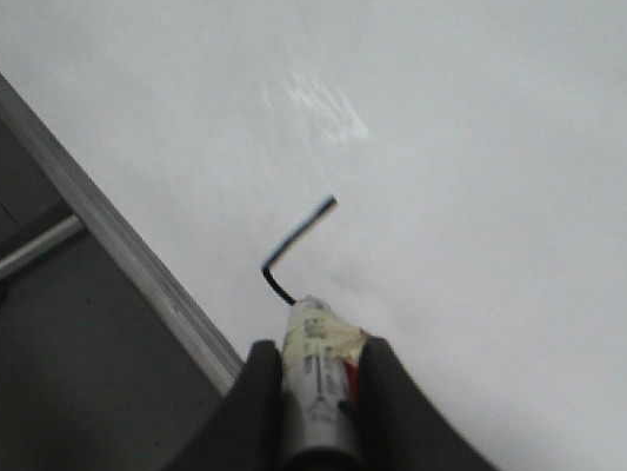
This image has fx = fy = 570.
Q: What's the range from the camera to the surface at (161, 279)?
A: It's about 27.8 cm away.
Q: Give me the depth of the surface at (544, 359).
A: Somewhere near 18.9 cm.
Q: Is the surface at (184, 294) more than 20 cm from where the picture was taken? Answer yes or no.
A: yes
